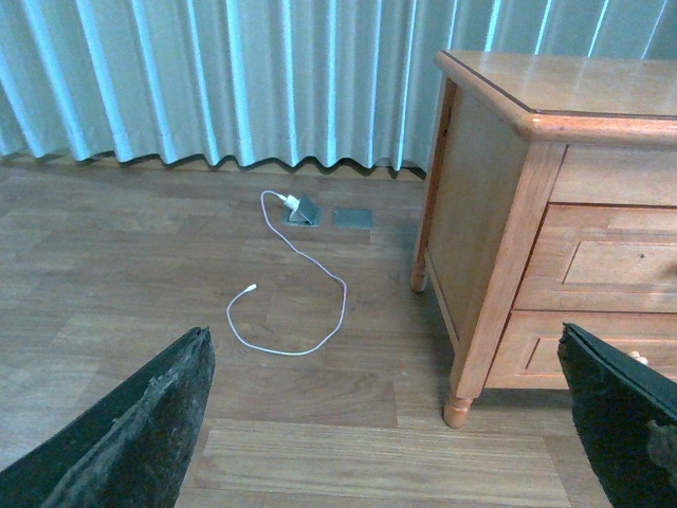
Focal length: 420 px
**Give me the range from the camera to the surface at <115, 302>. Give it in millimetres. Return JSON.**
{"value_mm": 957}

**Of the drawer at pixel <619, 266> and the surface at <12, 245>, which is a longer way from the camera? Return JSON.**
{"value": "surface at <12, 245>"}

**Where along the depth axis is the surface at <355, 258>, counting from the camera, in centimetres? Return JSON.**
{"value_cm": 112.4}

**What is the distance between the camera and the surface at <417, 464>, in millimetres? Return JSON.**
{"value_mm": 640}

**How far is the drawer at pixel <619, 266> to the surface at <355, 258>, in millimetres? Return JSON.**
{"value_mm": 691}

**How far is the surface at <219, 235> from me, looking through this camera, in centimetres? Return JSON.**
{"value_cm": 121.2}

